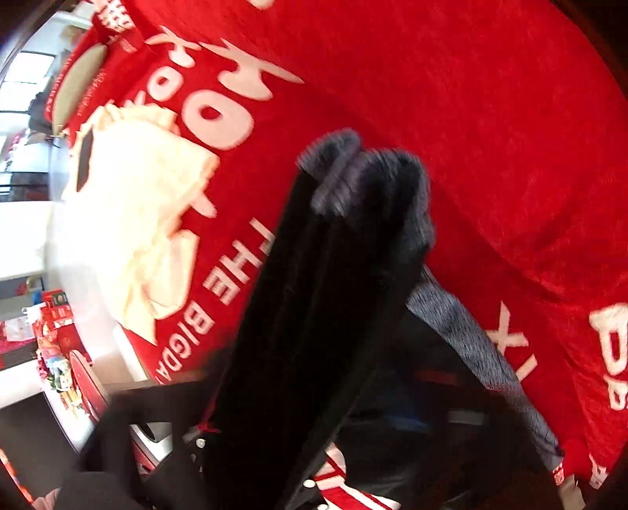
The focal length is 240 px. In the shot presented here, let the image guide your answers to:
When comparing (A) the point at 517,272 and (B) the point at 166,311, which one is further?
(B) the point at 166,311

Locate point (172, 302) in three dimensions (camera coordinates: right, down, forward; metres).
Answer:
(-0.172, 0.044, 0.266)

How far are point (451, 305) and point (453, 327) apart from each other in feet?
0.067

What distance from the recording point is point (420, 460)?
0.617ft

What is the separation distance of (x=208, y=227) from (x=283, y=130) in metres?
0.130

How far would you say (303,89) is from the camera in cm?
20.1

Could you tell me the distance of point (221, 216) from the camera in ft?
0.790

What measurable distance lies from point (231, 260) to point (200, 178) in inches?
4.06

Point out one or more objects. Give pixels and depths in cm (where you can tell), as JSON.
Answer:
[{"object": "black pants", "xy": [314, 294]}, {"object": "grey waistband", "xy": [463, 333], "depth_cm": 17.5}, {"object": "pale round dish", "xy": [78, 86]}]

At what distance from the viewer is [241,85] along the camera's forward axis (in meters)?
0.224

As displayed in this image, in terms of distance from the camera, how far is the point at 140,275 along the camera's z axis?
27.2cm

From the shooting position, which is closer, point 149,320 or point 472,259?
point 472,259

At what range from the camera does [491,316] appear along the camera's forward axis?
180 mm

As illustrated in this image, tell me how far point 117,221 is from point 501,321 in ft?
1.663

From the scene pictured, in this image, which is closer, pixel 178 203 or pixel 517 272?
pixel 517 272

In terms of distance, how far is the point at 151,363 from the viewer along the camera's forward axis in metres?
0.288

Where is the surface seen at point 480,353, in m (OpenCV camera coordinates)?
(0.156, 0.079, 0.169)

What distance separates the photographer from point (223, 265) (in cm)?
24.4
